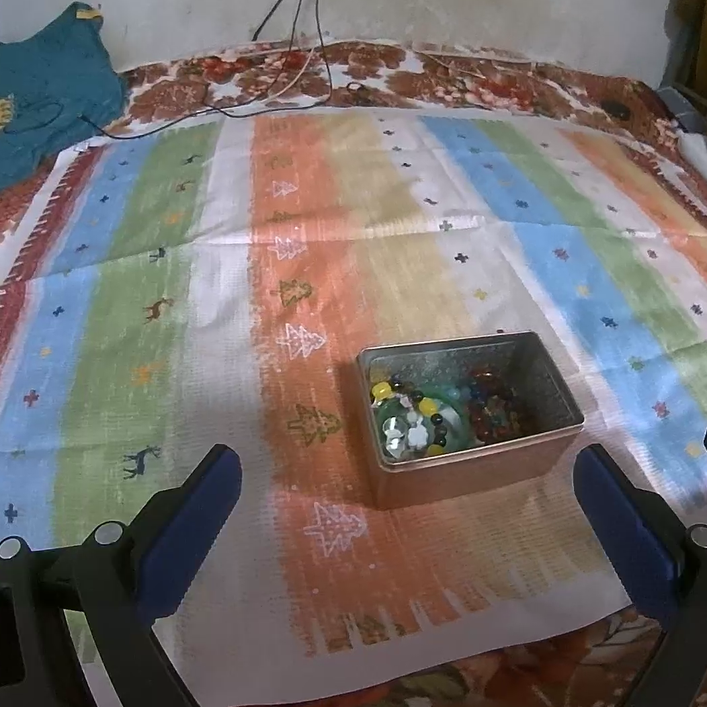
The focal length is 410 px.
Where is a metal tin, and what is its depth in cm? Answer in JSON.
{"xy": [517, 357], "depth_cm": 32.5}
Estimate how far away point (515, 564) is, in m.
0.236
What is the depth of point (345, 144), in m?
0.615
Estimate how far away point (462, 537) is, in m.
0.255
